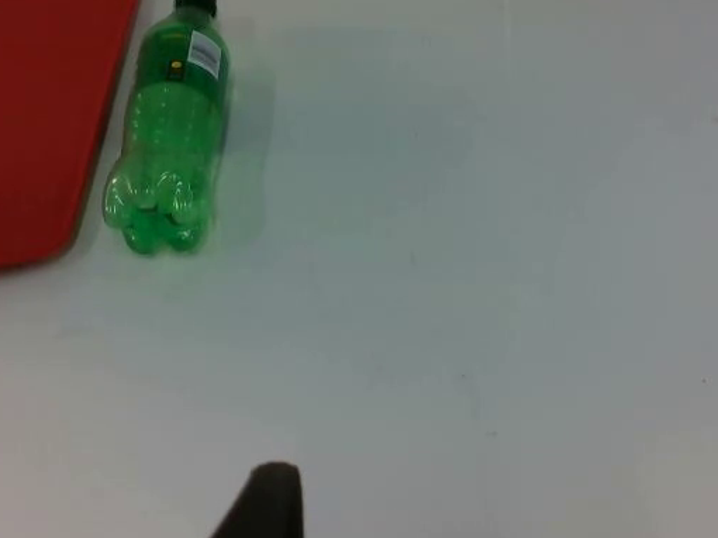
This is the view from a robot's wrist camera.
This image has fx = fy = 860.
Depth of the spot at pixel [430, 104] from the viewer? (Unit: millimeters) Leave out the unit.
600
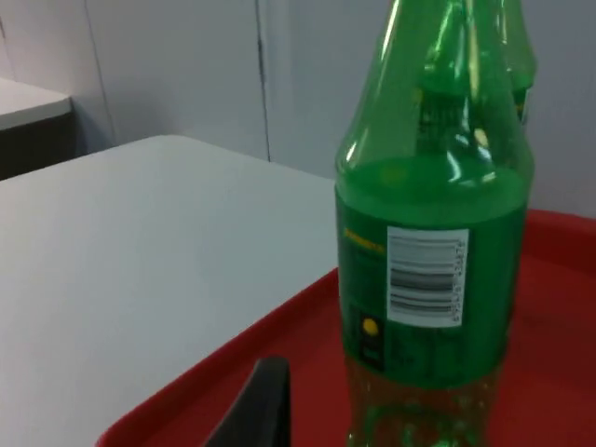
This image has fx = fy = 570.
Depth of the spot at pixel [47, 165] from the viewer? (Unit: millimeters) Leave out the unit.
1087
